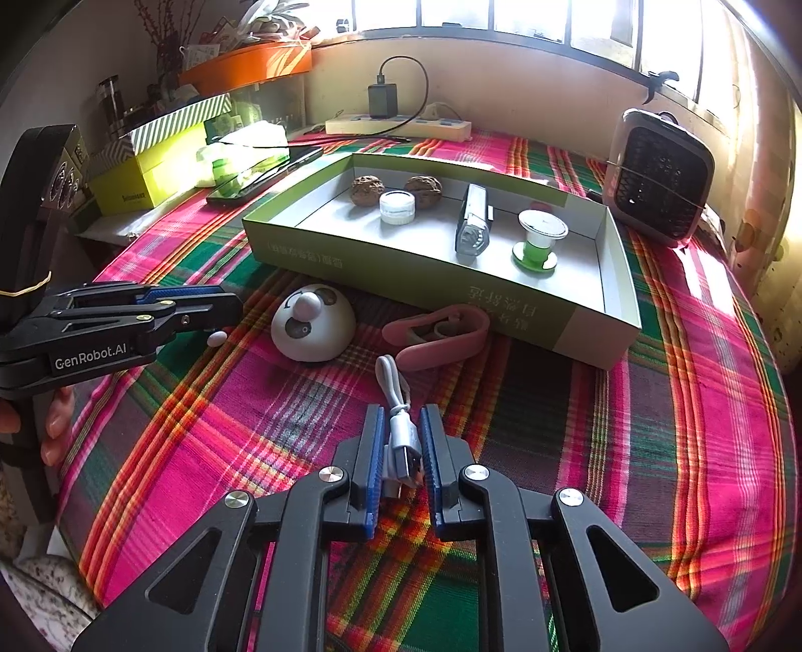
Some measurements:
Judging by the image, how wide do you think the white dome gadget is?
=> Approx. 4.2 centimetres
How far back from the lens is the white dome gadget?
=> Approx. 14.4 centimetres
